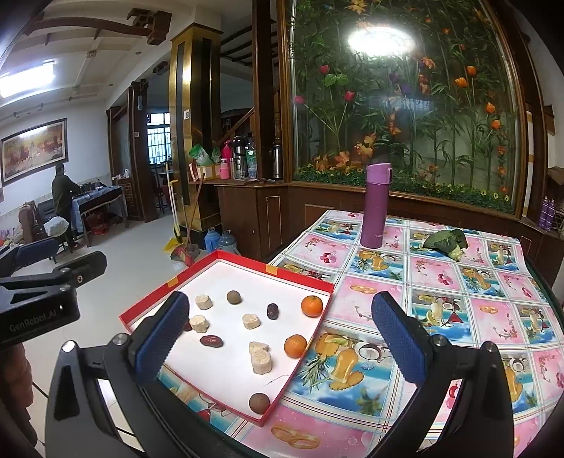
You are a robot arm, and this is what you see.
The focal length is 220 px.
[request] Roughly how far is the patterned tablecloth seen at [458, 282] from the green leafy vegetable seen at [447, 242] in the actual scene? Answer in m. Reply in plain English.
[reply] Estimated: 0.14 m.
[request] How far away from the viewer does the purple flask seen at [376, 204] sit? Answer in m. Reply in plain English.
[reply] 0.50 m from the camera.
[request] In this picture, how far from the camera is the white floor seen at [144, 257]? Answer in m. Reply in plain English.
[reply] 2.10 m from the camera.
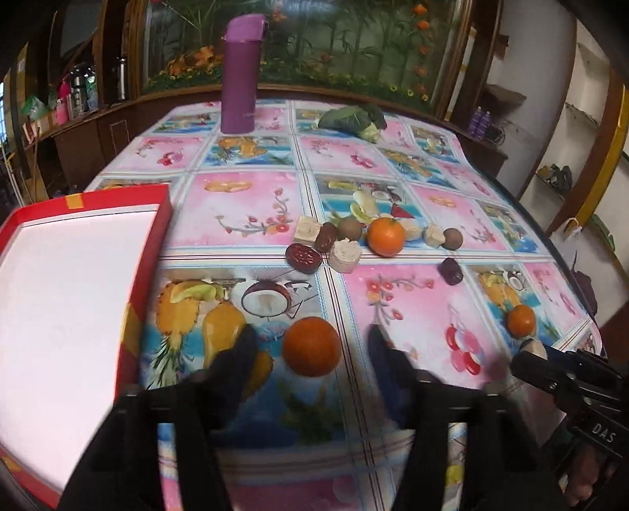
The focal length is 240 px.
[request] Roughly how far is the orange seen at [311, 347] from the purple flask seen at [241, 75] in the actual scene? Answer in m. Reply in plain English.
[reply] Estimated: 0.40 m.
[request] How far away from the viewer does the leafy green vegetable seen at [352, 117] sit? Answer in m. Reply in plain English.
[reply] 0.41 m from the camera.
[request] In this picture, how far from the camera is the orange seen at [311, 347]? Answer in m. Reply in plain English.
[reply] 0.12 m from the camera.
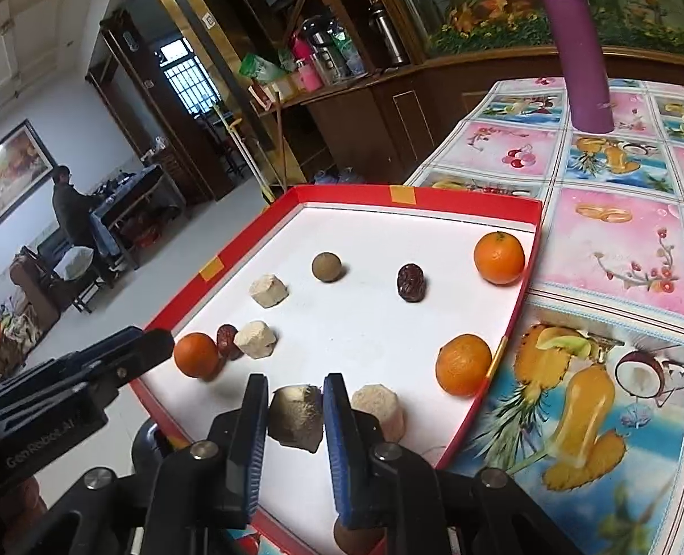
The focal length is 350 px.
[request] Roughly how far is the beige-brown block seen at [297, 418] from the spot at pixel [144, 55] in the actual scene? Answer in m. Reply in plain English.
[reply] Estimated: 3.93 m.
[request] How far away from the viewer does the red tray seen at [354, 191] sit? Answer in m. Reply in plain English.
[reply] 0.33 m from the camera.
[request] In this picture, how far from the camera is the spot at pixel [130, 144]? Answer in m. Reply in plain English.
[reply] 4.01 m from the camera.
